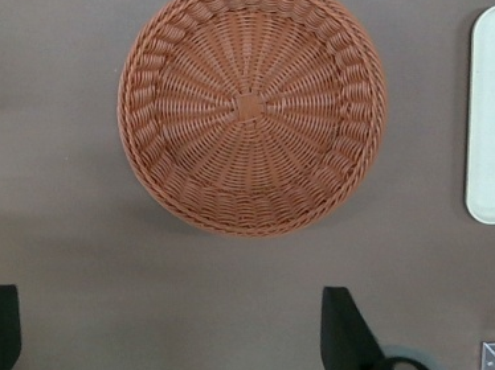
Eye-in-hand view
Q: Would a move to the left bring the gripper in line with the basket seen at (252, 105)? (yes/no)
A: no
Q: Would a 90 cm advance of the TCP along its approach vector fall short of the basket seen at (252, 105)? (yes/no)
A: no
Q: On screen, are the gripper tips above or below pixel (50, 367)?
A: above
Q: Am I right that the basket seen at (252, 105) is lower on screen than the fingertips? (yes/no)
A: no
